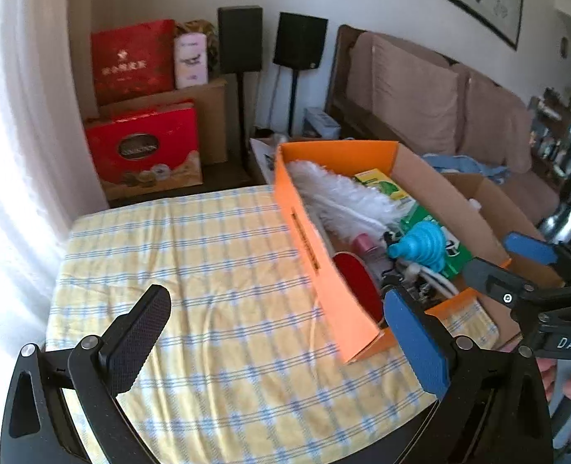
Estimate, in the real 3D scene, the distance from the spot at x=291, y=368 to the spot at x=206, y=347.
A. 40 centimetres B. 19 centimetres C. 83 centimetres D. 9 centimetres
D. 9 centimetres
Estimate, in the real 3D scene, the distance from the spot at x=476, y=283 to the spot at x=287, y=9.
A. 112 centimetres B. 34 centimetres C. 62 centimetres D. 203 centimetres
A. 112 centimetres
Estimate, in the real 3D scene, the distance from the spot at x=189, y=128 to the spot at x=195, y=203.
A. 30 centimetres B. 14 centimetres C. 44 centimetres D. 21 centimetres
A. 30 centimetres
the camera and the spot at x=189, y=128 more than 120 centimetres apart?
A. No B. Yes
A. No
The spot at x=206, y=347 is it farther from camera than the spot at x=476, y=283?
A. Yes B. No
A. Yes
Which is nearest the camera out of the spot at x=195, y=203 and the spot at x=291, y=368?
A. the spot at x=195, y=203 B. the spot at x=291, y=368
B. the spot at x=291, y=368
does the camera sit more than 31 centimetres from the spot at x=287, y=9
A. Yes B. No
A. Yes
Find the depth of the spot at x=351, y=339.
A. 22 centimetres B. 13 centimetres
A. 22 centimetres
